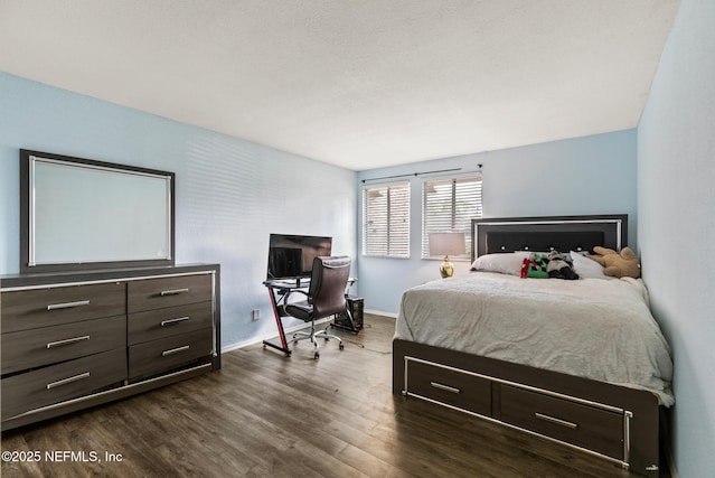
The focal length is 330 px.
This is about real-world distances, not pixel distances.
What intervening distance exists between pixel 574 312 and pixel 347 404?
1.65 meters

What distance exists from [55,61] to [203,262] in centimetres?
198

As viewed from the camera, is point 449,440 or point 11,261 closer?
point 449,440

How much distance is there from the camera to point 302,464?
179 centimetres

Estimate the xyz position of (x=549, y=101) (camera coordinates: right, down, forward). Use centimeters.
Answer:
(163, -117, 278)

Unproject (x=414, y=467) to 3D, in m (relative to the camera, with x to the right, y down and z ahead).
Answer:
(0.31, 1.23, 1.76)

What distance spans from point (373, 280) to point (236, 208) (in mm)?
2567

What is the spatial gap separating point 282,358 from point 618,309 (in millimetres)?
2863

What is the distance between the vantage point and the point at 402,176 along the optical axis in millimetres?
5148

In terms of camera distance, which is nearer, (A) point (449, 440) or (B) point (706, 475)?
(B) point (706, 475)

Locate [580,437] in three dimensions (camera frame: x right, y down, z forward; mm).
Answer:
(1273, 1133, 1871)

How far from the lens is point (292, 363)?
3.27m

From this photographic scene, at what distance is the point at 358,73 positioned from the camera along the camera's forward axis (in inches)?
91.6

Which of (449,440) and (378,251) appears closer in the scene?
(449,440)

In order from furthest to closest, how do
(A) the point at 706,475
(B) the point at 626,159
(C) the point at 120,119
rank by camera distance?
1. (B) the point at 626,159
2. (C) the point at 120,119
3. (A) the point at 706,475

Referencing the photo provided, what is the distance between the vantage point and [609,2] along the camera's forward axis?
1622mm

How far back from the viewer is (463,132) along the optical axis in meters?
3.61

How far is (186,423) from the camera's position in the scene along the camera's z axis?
2195 millimetres

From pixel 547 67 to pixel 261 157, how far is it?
3134 millimetres

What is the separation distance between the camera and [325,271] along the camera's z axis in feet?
11.1

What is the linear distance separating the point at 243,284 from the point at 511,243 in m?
3.31

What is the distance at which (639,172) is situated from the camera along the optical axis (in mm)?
3243

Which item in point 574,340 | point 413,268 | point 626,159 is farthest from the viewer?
point 413,268
